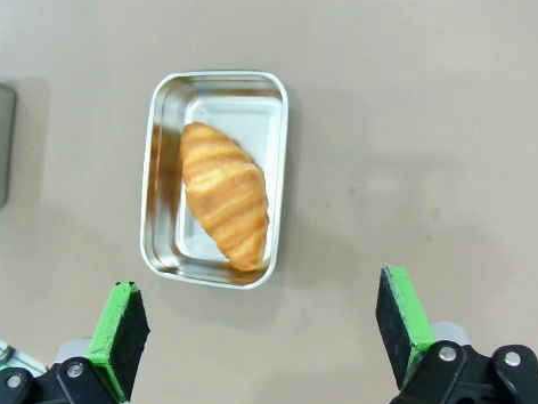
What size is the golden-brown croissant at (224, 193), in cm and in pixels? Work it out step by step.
Physical size ≈ 12.3 cm
Opposite edges: (217, 130), (234, 266)
Size in the image = √((234 - 217)² + (266 - 130)²) = 137 px
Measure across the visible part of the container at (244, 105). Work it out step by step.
Physical size ≈ 19.0 cm
Opposite edges: (205, 283), (221, 71)
Size in the image = √((221 - 205)² + (283 - 71)²) = 213 px
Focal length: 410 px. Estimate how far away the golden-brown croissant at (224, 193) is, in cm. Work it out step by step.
Depth = focal length × physical size / size in the image = 410 × 12.3 / 137 = 36.8 cm
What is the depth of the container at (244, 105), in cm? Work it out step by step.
Depth = focal length × physical size / size in the image = 410 × 19.0 / 213 = 36.6 cm
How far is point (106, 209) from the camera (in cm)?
43.8
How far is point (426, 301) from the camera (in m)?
0.344
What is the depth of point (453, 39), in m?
0.337
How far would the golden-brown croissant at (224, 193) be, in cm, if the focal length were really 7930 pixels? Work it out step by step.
Depth = focal length × physical size / size in the image = 7930 × 12.3 / 137 = 712.0 cm
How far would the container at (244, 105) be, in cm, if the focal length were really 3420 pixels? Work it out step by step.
Depth = focal length × physical size / size in the image = 3420 × 19.0 / 213 = 305.1 cm
